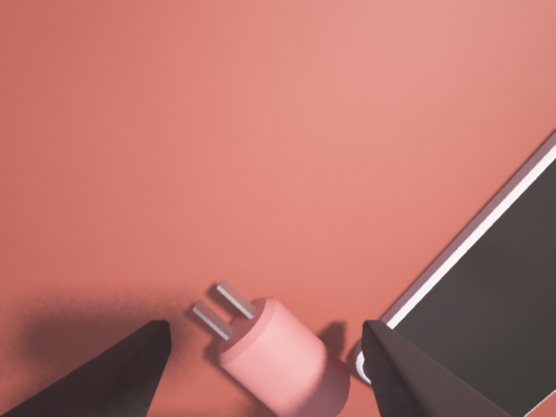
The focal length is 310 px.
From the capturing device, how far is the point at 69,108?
11.3 centimetres

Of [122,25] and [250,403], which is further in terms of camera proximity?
[250,403]

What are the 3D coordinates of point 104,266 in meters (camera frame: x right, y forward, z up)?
(-0.071, 0.127, -0.024)

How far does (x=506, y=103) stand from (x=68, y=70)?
15.3 cm

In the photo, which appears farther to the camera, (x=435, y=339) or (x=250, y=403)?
(x=250, y=403)

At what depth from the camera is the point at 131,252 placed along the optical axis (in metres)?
0.12

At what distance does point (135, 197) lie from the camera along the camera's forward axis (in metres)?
0.12

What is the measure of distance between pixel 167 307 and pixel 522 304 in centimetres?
13.8

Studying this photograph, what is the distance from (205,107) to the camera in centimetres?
11.1

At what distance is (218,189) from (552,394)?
167 millimetres

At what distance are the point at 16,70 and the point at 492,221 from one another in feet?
0.58

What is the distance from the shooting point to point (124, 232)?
0.404 feet

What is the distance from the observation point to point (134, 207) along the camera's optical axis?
0.12 metres

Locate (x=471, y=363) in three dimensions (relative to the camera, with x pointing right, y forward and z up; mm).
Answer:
(76, 122, -61)

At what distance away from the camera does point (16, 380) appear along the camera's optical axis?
0.467ft

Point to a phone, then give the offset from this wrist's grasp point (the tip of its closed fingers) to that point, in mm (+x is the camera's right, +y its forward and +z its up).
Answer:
[493, 295], offset (84, 3, 13)

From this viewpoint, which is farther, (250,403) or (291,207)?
(250,403)

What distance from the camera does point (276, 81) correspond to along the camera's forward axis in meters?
0.11

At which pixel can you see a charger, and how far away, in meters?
(278, 357), 0.104 meters
